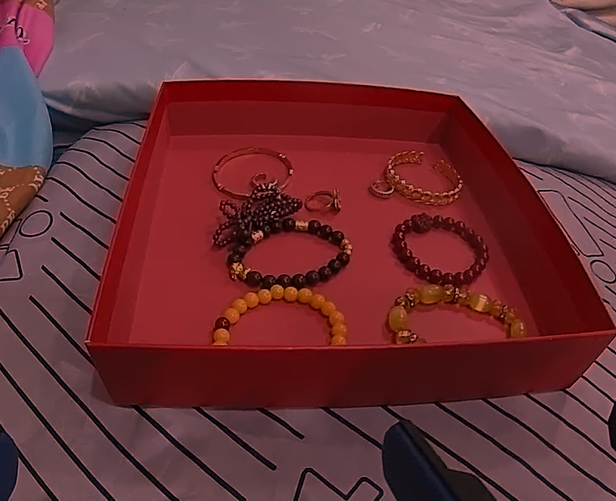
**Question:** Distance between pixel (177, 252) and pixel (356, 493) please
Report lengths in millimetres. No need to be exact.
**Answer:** approximately 163 millimeters

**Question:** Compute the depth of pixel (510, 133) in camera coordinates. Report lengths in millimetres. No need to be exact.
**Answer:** approximately 377 millimeters

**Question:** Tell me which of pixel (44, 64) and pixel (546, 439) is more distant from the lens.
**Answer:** pixel (44, 64)

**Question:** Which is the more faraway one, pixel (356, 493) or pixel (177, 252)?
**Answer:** pixel (177, 252)

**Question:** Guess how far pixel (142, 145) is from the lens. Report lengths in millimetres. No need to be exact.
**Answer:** approximately 253 millimeters

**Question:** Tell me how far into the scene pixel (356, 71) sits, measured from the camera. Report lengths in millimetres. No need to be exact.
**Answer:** approximately 394 millimeters

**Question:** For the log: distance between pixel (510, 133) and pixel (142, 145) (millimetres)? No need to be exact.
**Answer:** approximately 307 millimeters

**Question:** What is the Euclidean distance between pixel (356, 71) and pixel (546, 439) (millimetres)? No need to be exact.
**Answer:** approximately 326 millimeters

